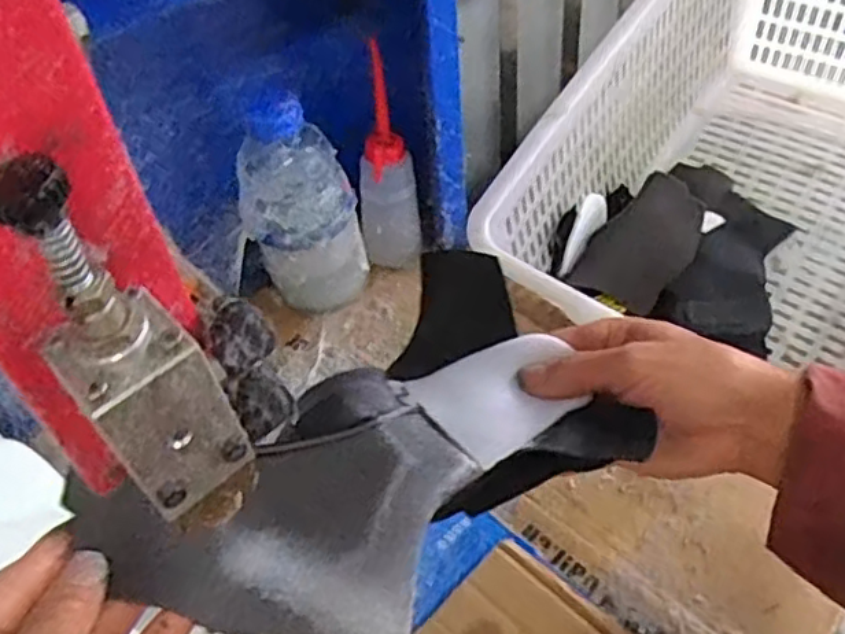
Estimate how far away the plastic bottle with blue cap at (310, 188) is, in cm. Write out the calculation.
Opposite edges: (254, 96), (346, 302)
Physical size ≈ 17.6 cm
Size in pixels = √((346 - 254)² + (302 - 96)²) = 226 px
Focal length ≈ 790 px
Distance from the camera = focal length × physical size / size in pixels = 790 × 17.6 / 226 = 61.5 cm
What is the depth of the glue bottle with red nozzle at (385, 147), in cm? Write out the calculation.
Opposite edges: (374, 36), (388, 268)
Physical size ≈ 18.7 cm
Size in pixels = √((388 - 374)² + (268 - 36)²) = 232 px
Distance from the camera = focal length × physical size / size in pixels = 790 × 18.7 / 232 = 63.7 cm
